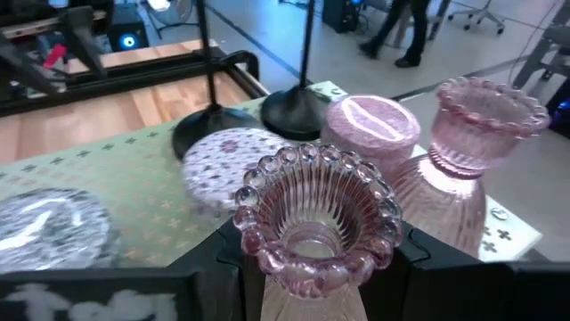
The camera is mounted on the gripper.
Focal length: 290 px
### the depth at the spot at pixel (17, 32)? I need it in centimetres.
The camera is 29 centimetres from the spot at pixel (17, 32).

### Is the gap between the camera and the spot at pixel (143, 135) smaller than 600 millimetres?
Yes.

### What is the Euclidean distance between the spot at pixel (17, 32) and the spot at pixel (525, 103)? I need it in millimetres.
My estimate is 419 millimetres.

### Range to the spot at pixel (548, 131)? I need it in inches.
The spot at pixel (548, 131) sits about 79 inches away.

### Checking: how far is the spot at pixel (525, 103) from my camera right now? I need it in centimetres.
Approximately 11 centimetres.

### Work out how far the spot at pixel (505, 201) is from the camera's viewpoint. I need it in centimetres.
151 centimetres, roughly.

